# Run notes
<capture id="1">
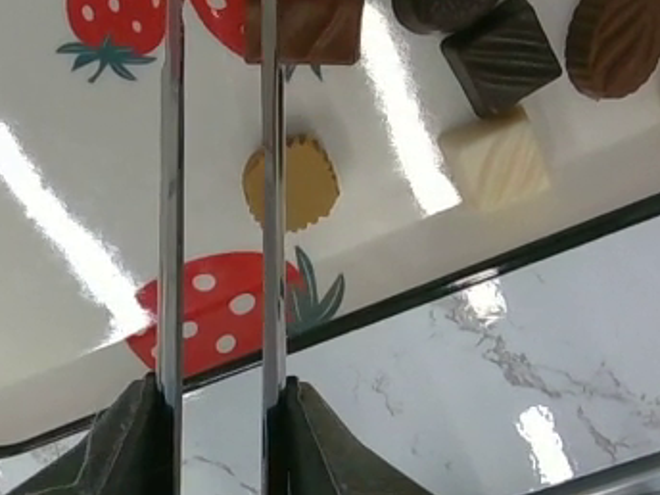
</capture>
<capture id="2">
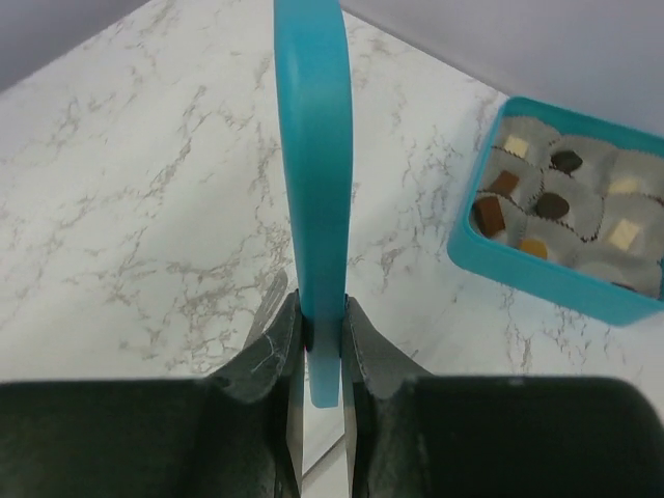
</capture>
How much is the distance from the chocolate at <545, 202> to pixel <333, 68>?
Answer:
Approx. 0.398m
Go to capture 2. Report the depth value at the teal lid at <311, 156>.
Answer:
Approx. 0.072m
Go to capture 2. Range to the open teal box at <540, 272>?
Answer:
Approx. 0.346m
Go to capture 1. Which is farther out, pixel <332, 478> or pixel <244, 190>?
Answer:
Pixel <244, 190>
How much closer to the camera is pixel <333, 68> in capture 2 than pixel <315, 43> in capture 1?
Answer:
0.152m
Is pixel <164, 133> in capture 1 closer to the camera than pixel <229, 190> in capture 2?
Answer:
Yes
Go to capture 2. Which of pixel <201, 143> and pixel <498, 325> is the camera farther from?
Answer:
Pixel <201, 143>
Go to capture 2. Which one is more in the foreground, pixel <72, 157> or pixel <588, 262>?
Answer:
Pixel <588, 262>
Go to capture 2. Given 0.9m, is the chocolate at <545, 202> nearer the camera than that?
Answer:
Yes
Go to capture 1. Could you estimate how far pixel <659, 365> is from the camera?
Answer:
Approx. 0.286m
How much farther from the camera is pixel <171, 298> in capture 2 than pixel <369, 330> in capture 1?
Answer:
0.110m
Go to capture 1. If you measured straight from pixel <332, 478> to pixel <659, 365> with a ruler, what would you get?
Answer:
Approx. 0.226m
